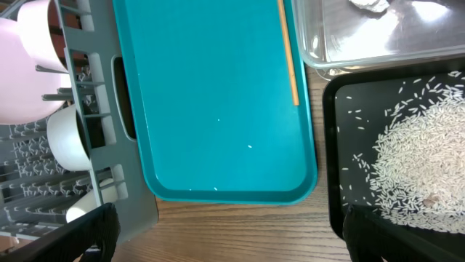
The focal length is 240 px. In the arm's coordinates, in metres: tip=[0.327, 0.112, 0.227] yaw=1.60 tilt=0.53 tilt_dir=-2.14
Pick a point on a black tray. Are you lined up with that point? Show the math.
Black tray: pixel (372, 86)
Going straight down, the gripper lands at: (308, 135)
Error right in the picture ≈ 0.065 m
Error up in the picture ≈ 0.059 m
Picture right, in the arm's axes = (cos(yaw), sin(yaw)) = (cos(1.60), sin(1.60)) = (-0.029, 1.000)
Picture up, in the arm's axes = (-sin(yaw), cos(yaw)) = (-1.000, -0.029)
Move = error right * picture right + error up * picture up = 0.065 * (-0.029, 1.000) + 0.059 * (-1.000, -0.029) = (-0.061, 0.063) m
Goal = tip + move = (0.327, 0.112) + (-0.061, 0.063) = (0.266, 0.175) m
Length of the move = sqrt((-0.061)^2 + 0.063^2) = 0.088 m
Lined up (within 0.02 m)? 0.088 >= 0.02, so no
